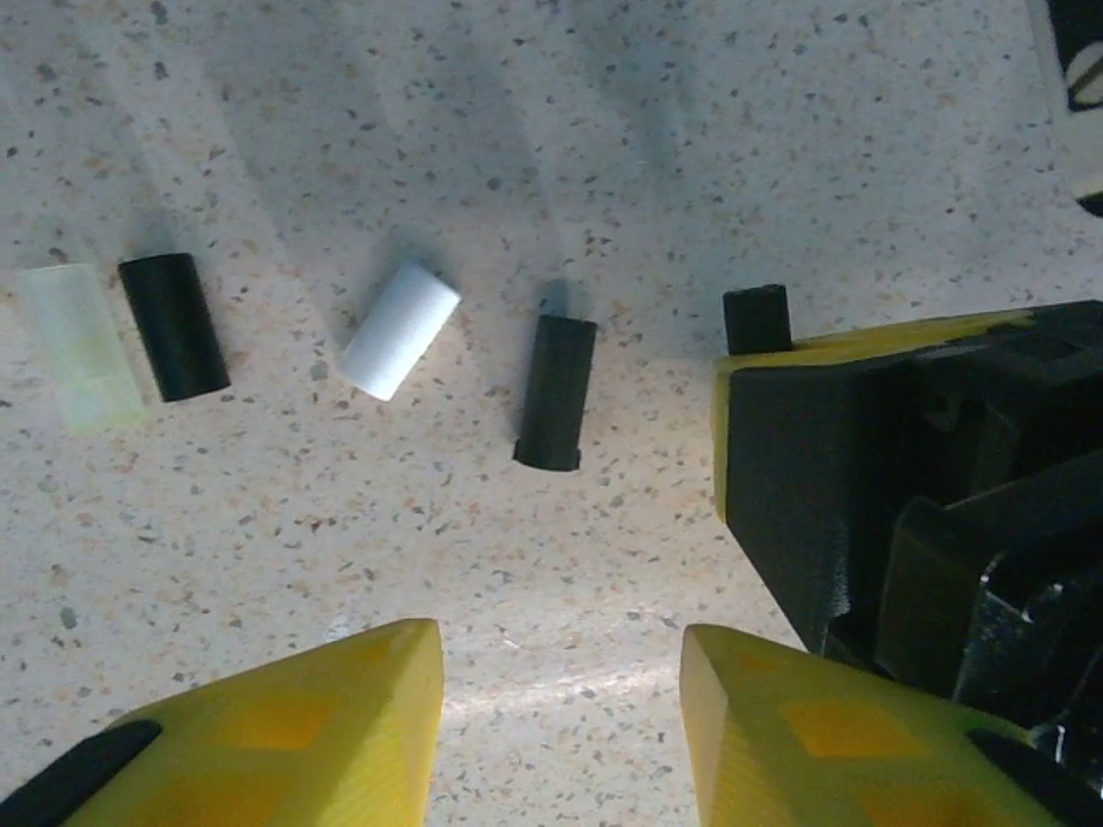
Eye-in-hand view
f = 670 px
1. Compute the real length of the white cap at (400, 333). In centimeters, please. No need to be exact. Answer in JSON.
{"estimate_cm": 3}
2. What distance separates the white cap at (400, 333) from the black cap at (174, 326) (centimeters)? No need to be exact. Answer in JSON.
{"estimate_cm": 5}
